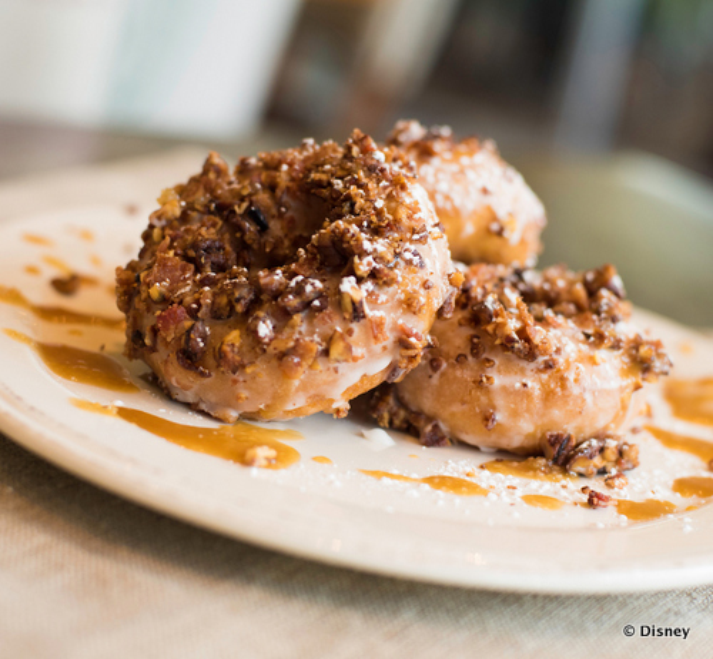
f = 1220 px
the glazed doughnut at pixel [285, 283]_width: 3.0 inches.
longest side of the caramel sauce puddle at pixel [208, 438]: 2.0 inches.
the chopped pecan topping at pixel [589, 454] overall length: 0.9 inches.
Euclidean distance the chopped pecan topping at pixel [589, 454] to the glazed doughnut at pixel [285, 283]: 3.5 inches.
